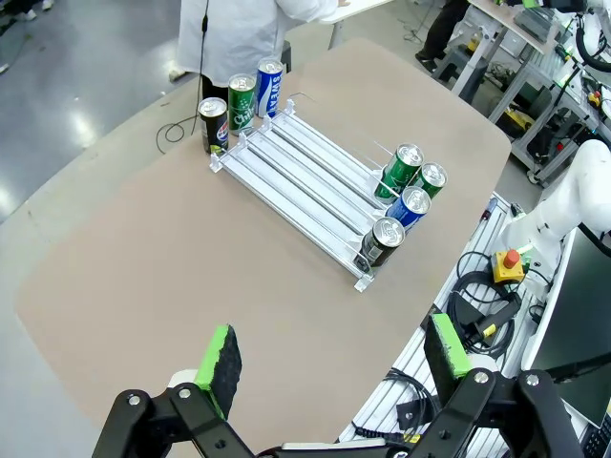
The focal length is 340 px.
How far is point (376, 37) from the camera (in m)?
2.425
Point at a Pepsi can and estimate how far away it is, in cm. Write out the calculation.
Location: (408, 209)
Edges: (400, 198), (421, 217)
Size in the image = sqrt((421 - 400)**2 + (217 - 198)**2) = 28 px
Actual size ~ 4.6 cm
Distance = focal length * actual size / size in the image = 340 * 4.6 / 28 = 55.9 cm
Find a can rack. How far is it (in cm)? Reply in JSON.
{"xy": [306, 176], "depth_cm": 68.3}
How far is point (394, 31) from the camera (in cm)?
252.8
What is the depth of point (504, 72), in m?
2.432
